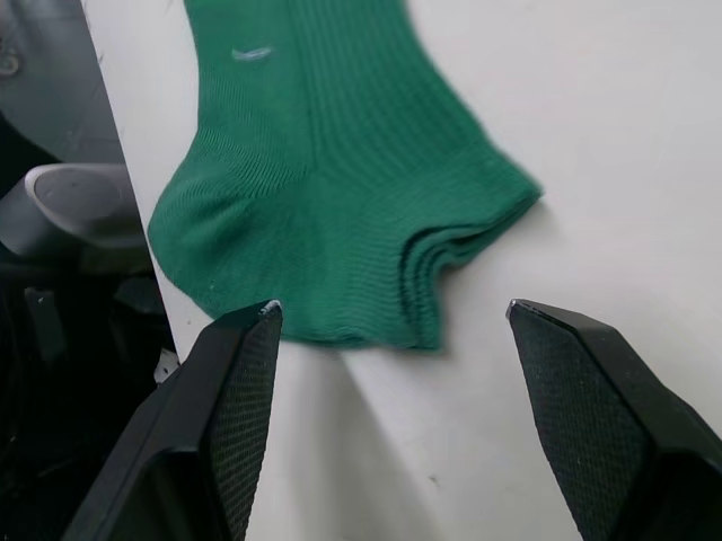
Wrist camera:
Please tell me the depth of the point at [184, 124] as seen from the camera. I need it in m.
0.167 m

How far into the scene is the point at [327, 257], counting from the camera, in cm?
12.3 cm

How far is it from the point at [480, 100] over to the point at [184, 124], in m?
0.108 m

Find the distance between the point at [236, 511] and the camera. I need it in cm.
6.7 cm

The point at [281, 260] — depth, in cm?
12.8 cm

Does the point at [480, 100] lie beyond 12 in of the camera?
no

